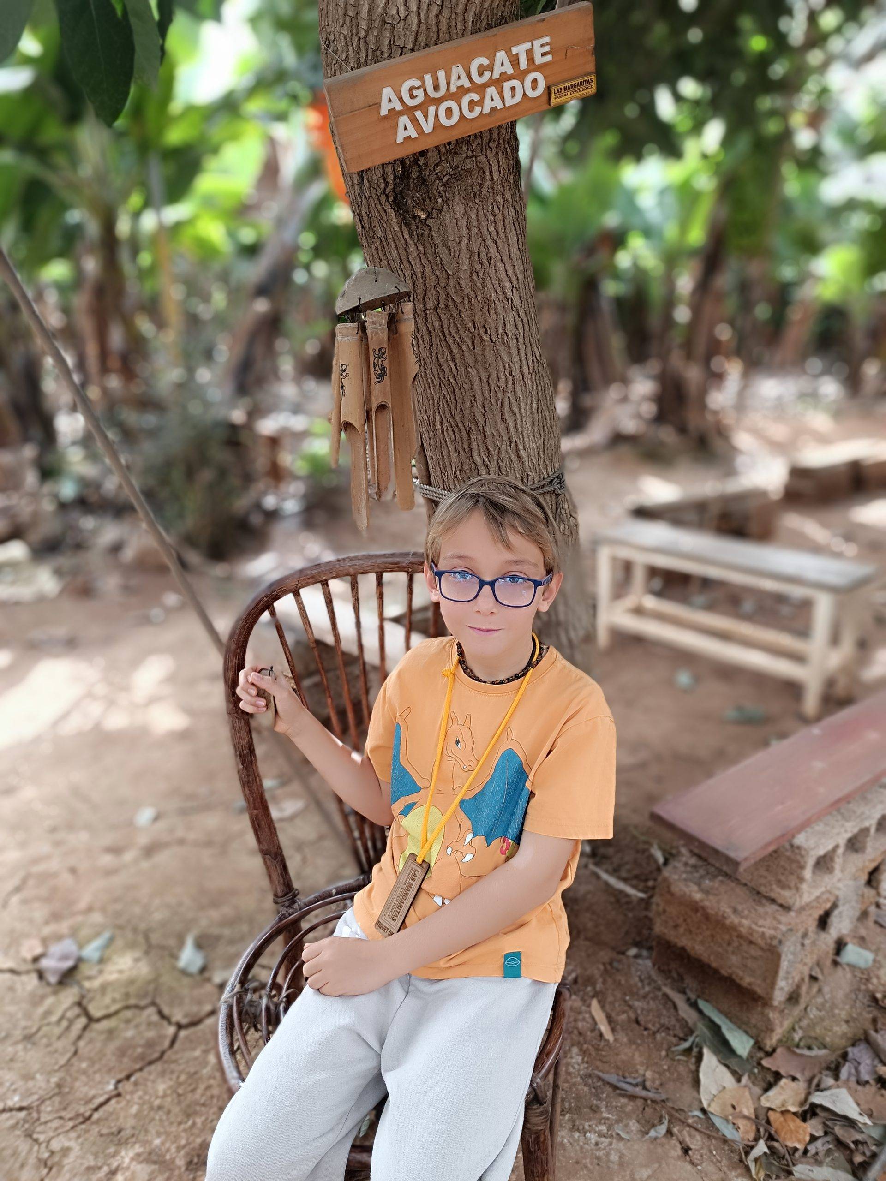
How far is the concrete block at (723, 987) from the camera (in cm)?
176.0
